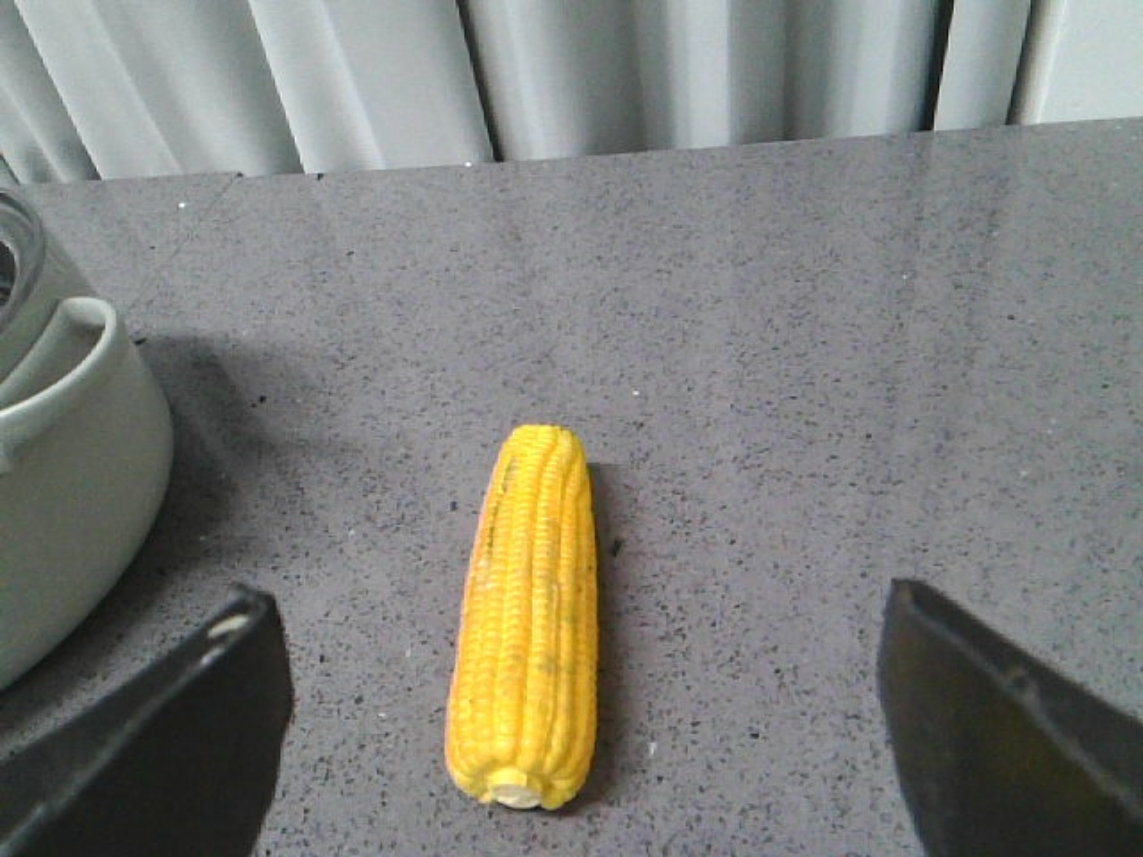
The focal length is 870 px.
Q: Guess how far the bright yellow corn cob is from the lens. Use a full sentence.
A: The depth of the bright yellow corn cob is 27.7 cm.
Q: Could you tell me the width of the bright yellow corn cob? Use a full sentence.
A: The width across the bright yellow corn cob works out to 4.8 cm.
